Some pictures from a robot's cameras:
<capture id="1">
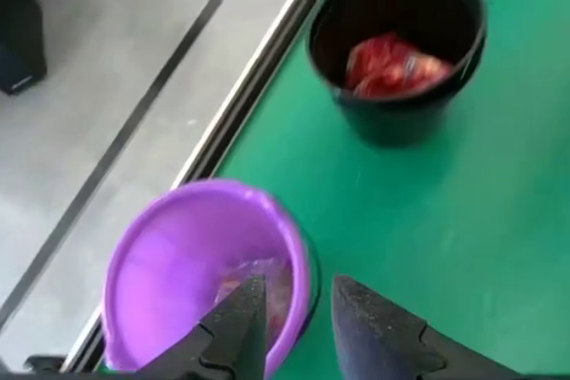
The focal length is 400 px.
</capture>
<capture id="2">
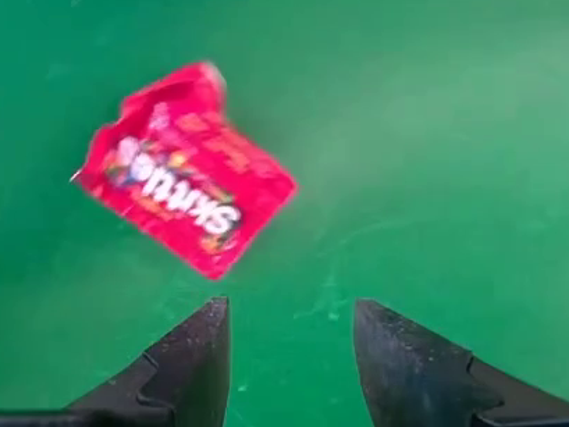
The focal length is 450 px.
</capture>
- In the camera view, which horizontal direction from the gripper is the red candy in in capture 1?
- Right
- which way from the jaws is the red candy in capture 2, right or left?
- Left
